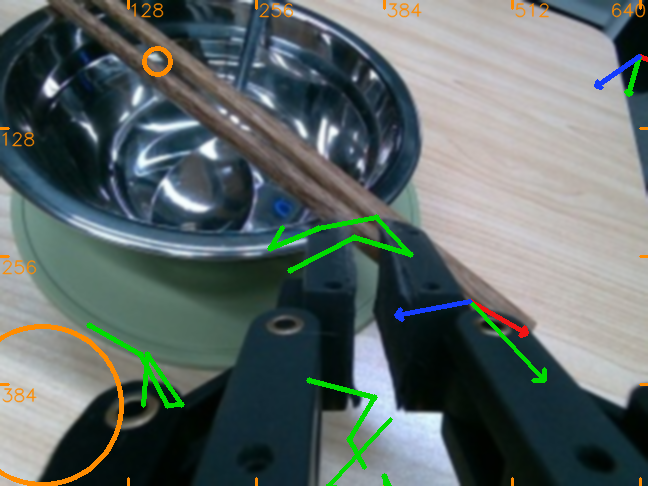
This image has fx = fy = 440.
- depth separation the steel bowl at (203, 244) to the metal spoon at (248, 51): 0.070 metres.
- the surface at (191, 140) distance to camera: 0.176 metres.
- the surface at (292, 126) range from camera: 0.192 metres.
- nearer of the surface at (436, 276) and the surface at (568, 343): The surface at (436, 276).
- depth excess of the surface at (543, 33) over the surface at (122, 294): 0.205 metres.
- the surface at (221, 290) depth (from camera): 0.154 metres.
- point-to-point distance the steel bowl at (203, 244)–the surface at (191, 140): 0.082 metres.
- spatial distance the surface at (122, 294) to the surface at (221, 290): 0.032 metres.
